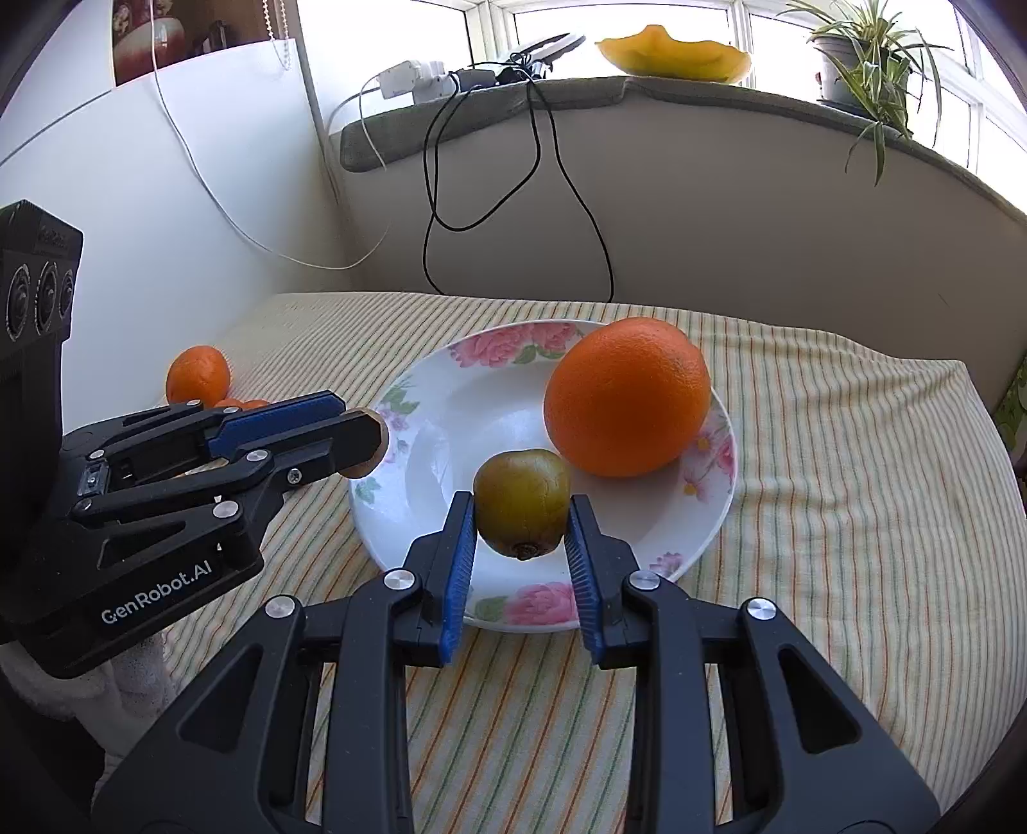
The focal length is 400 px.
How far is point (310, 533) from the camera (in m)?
0.181
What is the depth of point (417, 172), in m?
0.447
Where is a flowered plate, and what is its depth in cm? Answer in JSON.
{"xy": [468, 403], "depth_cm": 21.8}
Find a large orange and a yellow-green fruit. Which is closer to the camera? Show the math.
Large orange: pixel (629, 395), depth ~ 13.8 cm
Yellow-green fruit: pixel (522, 491), depth ~ 10.5 cm
Compare the depths: 10.5 < 13.8
Closer to the camera: yellow-green fruit
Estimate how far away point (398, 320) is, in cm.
32.3
